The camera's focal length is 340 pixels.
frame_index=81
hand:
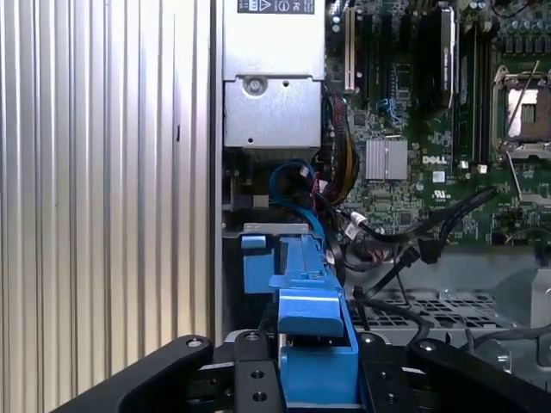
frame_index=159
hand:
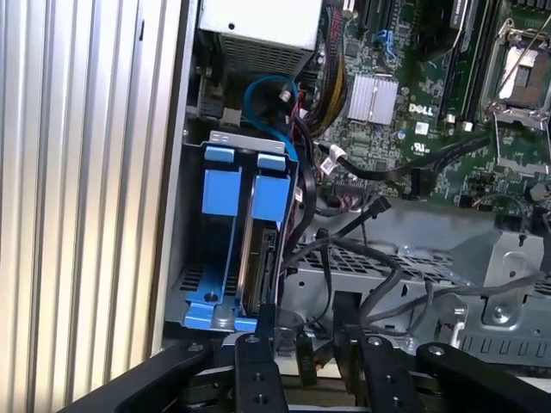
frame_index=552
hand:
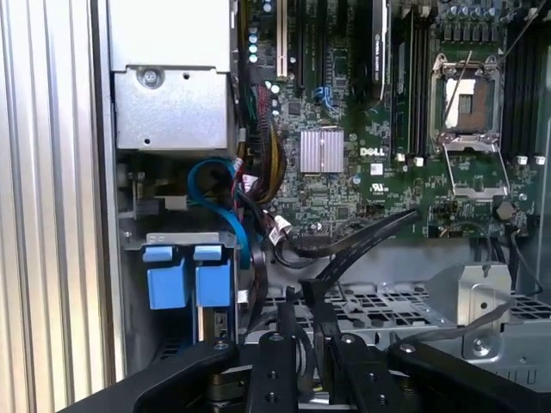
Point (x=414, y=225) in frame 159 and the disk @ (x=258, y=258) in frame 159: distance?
Around 23.1 centimetres.

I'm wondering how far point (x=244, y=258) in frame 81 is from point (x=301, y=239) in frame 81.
Around 4.1 centimetres.

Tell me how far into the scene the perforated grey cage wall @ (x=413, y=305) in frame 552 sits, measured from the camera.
Around 34.0 centimetres.

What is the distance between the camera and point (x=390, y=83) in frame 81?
Around 35.9 centimetres.

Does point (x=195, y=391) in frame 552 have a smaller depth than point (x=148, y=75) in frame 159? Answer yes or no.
Yes.

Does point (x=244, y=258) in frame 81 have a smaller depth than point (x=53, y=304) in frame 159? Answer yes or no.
Yes.

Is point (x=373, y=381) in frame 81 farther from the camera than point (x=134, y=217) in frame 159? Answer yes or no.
No.

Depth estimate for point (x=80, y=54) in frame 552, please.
Around 33.9 centimetres.

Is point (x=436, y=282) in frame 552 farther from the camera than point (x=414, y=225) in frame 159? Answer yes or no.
No.

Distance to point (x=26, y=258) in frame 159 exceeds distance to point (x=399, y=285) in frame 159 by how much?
Around 5.7 centimetres.

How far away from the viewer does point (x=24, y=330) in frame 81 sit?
Around 38.8 centimetres.

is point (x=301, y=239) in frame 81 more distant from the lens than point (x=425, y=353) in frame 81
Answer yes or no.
Yes.

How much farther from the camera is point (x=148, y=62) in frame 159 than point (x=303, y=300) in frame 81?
21.3 centimetres.

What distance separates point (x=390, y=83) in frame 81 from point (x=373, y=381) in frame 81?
Around 33.7 centimetres.

